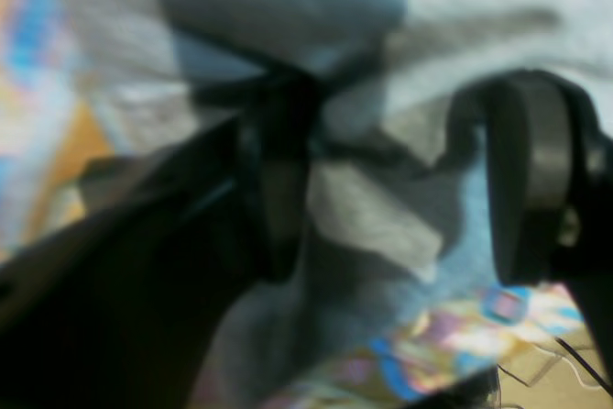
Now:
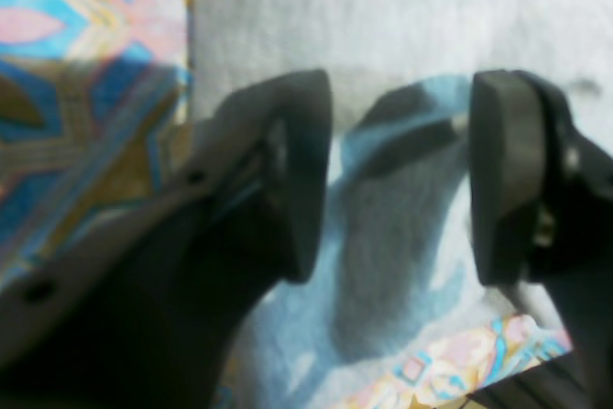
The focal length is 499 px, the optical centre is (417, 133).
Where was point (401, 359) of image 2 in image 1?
[487, 297]
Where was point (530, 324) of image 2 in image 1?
out of view
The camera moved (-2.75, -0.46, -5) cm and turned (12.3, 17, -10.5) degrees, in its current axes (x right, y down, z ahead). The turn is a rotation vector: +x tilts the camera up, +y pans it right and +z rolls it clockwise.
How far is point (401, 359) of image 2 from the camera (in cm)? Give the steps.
Match in image 1: (487, 297)
Lens distortion: small
Without the rotation = (487, 297) rotated by (-12.3, -17, 10.5) degrees = (292, 427)
Parallax in x = 292 - 401 = -109 px
Pixels from centre = 292 - 417 = -125 px
Depth = (focal length * move right - pixels from centre * move ahead) / parallax = (499 * (-2.75) - (-125) * (-5)) / (-109) = (-1372.25 - 625) / (-109) = -1997.25 / (-109) = 18.3 cm
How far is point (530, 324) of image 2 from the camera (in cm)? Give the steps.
Match in image 1: out of view, so can't triangulate
Estimated depth ≈ 20.9 cm
